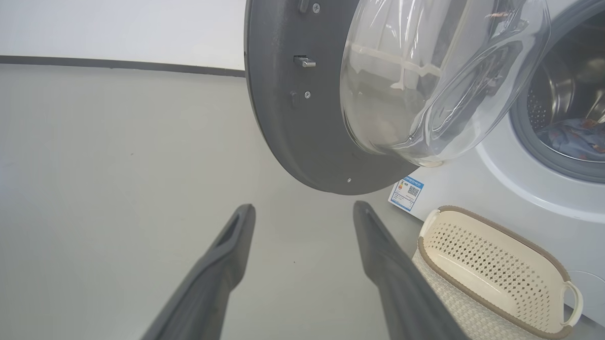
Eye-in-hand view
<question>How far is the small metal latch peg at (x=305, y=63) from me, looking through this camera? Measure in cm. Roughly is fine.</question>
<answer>It's 21 centimetres away.</answer>
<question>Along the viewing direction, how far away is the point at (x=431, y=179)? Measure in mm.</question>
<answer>I'd estimate 608 millimetres.</answer>
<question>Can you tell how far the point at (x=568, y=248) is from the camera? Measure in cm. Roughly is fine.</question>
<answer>Around 46 centimetres.</answer>
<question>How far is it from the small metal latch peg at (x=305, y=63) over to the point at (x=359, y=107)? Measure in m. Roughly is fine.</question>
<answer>0.09 metres</answer>
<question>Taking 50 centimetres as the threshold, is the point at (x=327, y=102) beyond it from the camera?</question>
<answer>no</answer>
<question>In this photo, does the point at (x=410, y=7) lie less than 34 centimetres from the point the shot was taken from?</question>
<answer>yes</answer>
